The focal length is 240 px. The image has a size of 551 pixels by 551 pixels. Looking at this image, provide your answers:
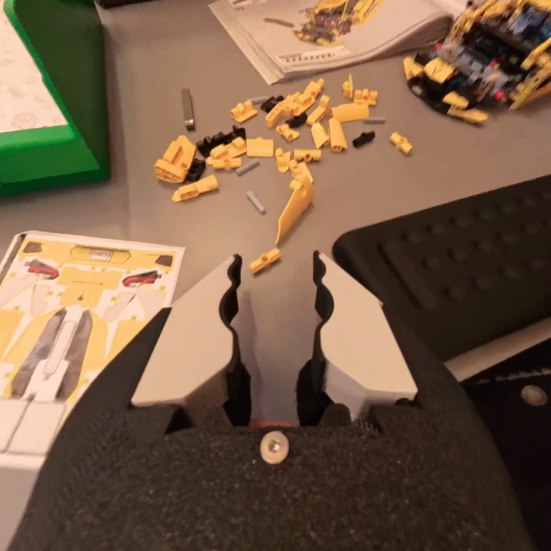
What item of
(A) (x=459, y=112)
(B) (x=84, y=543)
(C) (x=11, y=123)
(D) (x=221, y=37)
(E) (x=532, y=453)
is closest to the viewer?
(B) (x=84, y=543)

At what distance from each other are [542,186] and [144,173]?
0.334m

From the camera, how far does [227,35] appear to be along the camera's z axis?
1.018 feet

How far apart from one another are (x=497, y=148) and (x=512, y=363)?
211 mm

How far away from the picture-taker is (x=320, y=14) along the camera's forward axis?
333 millimetres

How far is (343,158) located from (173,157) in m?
0.152

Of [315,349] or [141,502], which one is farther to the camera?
[315,349]

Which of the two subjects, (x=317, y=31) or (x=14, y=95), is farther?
(x=317, y=31)

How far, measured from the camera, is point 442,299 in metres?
0.146

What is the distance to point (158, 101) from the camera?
0.252m

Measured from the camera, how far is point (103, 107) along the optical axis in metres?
0.229

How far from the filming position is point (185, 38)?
0.993ft

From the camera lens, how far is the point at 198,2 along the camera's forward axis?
0.341 meters

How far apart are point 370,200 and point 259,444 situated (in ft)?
0.681

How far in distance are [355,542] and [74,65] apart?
0.922 ft

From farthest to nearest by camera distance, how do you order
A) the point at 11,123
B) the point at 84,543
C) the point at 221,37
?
the point at 221,37 > the point at 11,123 > the point at 84,543

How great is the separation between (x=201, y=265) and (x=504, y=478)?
0.171 meters

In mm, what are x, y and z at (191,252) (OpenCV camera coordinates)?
(-62, -17, 182)

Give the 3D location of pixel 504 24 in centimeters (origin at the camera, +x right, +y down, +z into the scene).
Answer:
(24.5, -26.8, 25.9)

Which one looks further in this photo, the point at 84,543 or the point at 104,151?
the point at 104,151

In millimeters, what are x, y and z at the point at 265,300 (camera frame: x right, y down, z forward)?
(-7, 18, 168)

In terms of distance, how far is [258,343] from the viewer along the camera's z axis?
156mm

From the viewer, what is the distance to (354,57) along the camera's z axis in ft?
0.972
